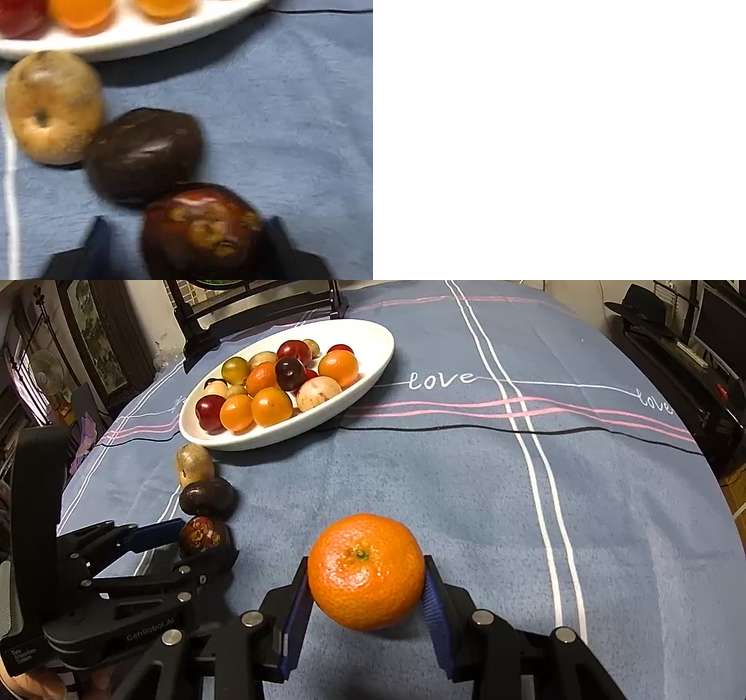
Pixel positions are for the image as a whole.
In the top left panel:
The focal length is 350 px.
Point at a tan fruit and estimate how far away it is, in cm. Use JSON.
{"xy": [54, 106], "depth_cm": 11.9}
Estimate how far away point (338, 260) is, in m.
0.116
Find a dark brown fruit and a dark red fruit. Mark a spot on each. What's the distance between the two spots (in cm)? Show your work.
Dark brown fruit: pixel (144, 163), depth ≈ 10.7 cm
Dark red fruit: pixel (203, 243), depth ≈ 10.3 cm
Difference across the image ≈ 3.0 cm
Depth difference = 10.7 − 10.3 = 0.4 cm
Distance = √(difference across the image² + depth difference²) = √(3.0² + 0.4²) = 3.0 cm
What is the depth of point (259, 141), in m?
0.146
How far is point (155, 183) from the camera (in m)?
0.110
